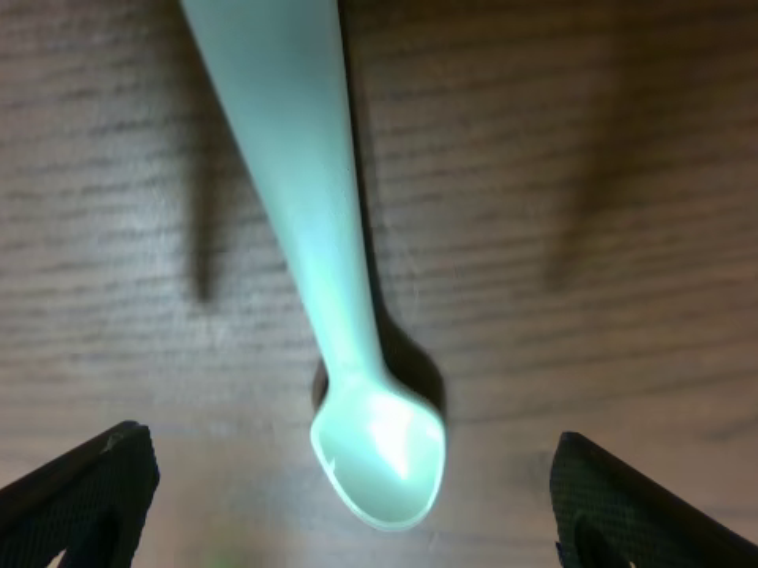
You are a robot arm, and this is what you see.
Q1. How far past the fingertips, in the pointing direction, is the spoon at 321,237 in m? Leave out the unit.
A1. 0.015

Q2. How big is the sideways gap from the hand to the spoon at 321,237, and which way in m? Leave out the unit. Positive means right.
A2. -0.004

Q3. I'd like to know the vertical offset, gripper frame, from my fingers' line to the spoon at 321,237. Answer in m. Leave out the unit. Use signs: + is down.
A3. -0.040

